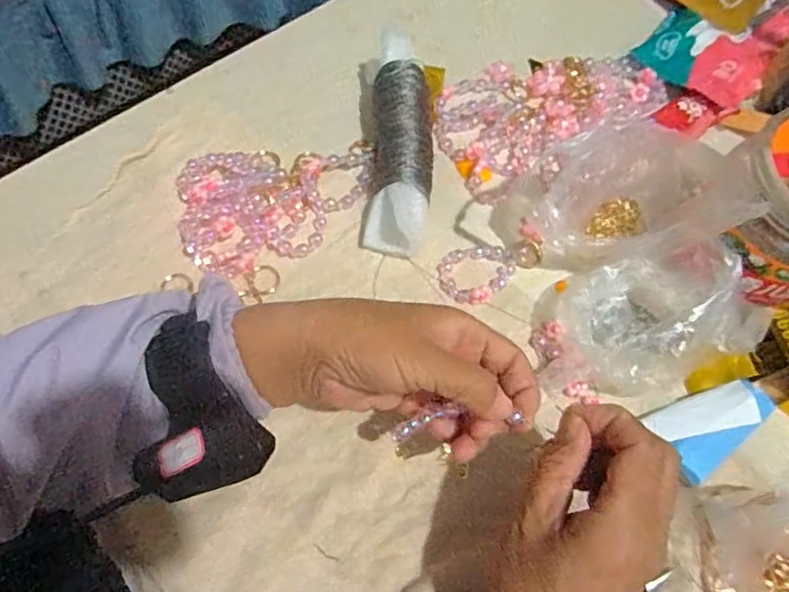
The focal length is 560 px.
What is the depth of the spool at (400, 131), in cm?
42.5
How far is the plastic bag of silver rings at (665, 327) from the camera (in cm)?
36.6
